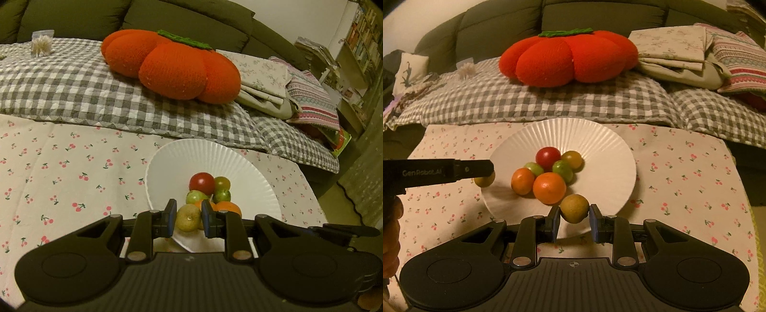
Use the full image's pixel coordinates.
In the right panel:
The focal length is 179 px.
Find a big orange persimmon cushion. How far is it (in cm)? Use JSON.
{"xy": [567, 58], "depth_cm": 30.8}
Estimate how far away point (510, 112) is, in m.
0.371
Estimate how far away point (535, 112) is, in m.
0.363
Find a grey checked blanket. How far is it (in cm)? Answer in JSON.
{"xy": [551, 103], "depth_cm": 36.3}
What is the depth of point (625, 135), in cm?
31.5
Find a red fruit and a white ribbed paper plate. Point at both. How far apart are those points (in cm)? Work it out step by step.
Red fruit: at (548, 157), depth ~ 25.7 cm
White ribbed paper plate: at (598, 144), depth ~ 27.7 cm
Offset across the image ~ 7.9 cm
Depth offset = 27.7 - 25.7 = 2.0 cm
Straight-line distance = sqrt(offset across the image**2 + depth offset**2) = sqrt(7.9**2 + 2.0**2) = 8.1 cm
